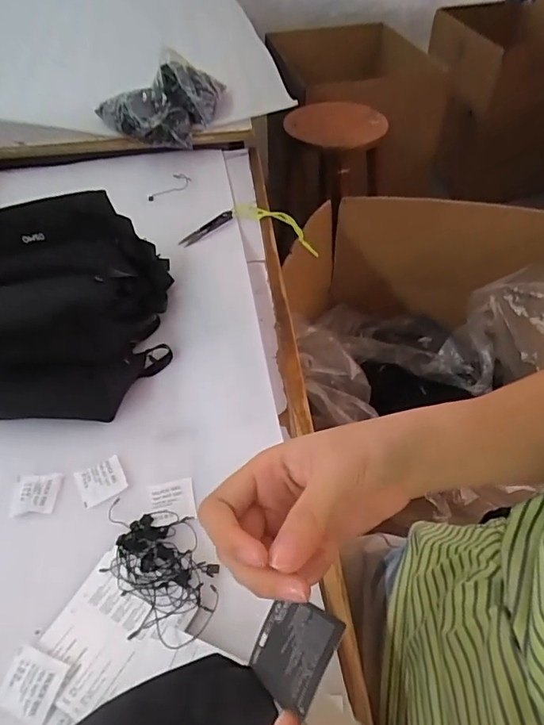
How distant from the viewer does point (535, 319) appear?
93.7 cm

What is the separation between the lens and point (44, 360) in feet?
1.624

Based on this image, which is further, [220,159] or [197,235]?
[220,159]

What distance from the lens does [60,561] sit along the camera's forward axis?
1.353 ft

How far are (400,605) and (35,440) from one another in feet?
1.200

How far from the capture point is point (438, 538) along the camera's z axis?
43.1 centimetres

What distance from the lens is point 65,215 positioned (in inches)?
21.43

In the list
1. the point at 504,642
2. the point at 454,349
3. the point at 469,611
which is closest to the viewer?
the point at 504,642

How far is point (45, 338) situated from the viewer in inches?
19.31

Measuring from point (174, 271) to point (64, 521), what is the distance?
312 mm

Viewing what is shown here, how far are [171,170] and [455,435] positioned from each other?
0.704 meters

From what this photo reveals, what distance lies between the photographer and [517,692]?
0.278 m

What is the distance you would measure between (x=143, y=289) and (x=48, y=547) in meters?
0.286

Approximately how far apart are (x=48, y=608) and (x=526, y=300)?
93.4 cm

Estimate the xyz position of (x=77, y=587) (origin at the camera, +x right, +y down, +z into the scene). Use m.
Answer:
(-0.156, 0.180, 0.398)

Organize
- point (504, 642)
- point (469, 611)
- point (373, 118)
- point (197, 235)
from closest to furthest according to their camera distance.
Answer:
1. point (504, 642)
2. point (469, 611)
3. point (197, 235)
4. point (373, 118)

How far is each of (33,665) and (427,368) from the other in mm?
1013

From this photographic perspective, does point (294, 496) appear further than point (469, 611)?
No

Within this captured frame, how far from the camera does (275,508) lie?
10.04 inches

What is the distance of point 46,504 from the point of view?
0.445 metres

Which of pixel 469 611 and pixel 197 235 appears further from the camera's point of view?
pixel 197 235

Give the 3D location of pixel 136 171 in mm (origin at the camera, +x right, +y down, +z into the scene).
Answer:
(-223, -313, 815)

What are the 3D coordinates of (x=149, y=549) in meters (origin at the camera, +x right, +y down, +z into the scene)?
(-0.101, 0.154, 0.409)
